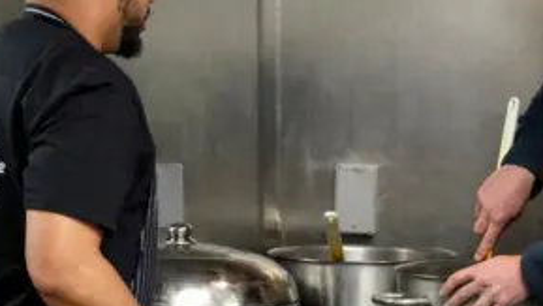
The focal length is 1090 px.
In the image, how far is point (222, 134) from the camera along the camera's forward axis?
91.7 inches

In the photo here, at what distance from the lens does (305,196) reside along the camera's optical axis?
2.30 meters

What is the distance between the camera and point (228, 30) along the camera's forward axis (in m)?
2.31

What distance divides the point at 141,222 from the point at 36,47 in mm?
244

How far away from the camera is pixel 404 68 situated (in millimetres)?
2261

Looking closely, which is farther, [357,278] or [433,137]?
[433,137]

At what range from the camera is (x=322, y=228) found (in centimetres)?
230

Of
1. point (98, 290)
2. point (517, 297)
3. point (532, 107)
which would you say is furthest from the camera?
point (532, 107)

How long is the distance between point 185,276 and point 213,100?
73 centimetres

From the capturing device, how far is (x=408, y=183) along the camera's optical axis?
2.27 meters

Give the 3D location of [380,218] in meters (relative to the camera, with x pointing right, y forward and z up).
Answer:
(0.23, 2.28, -0.14)

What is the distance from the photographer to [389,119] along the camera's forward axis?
2.27 m

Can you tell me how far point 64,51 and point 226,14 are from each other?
1.00 meters

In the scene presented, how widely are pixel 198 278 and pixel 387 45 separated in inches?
32.0

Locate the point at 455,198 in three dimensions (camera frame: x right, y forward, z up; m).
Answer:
(0.38, 2.26, -0.09)

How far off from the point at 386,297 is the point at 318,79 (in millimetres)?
805

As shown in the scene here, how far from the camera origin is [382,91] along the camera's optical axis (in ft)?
7.46

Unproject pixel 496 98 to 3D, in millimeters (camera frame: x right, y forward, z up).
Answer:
(466, 2234, 113)

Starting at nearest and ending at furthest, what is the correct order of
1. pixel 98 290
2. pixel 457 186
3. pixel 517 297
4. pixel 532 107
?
1. pixel 98 290
2. pixel 517 297
3. pixel 532 107
4. pixel 457 186

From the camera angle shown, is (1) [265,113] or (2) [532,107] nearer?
(2) [532,107]

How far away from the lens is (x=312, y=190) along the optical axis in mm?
2303

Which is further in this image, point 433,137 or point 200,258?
point 433,137
